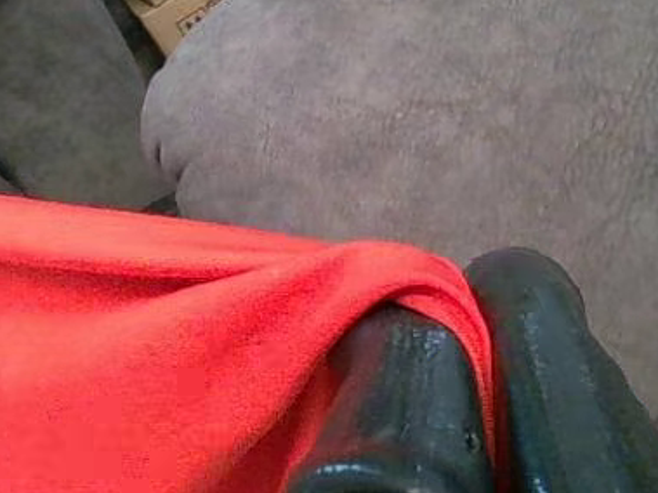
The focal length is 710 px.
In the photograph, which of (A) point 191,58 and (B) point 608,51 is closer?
(B) point 608,51

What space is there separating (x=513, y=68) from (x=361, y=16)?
0.216 ft

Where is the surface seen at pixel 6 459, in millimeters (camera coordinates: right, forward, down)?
(-66, 146, 44)

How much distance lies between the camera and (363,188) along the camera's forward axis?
0.26 meters

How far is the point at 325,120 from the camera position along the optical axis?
26.8 centimetres

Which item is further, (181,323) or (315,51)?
(315,51)

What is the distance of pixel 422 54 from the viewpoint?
0.27 metres

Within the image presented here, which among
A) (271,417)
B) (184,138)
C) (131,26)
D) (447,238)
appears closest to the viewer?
(271,417)

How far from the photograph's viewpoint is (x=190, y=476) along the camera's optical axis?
0.341ft

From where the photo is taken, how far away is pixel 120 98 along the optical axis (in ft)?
2.82

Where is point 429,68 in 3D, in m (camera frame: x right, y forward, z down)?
(0.038, 0.262, -0.067)

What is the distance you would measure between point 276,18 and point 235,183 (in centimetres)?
7.7

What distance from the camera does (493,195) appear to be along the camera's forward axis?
24.7 centimetres

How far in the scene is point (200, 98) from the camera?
0.993ft

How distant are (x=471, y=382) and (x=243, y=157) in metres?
0.23

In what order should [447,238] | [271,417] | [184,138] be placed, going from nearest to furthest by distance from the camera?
[271,417] → [447,238] → [184,138]

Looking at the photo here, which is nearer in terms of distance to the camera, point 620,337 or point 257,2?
point 620,337

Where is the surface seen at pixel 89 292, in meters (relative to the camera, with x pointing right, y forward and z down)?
(-0.041, 0.120, 0.008)

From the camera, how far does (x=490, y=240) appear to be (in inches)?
9.67

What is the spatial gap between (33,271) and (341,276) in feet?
0.26

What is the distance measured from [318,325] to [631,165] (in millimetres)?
205

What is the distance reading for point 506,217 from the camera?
9.69 inches
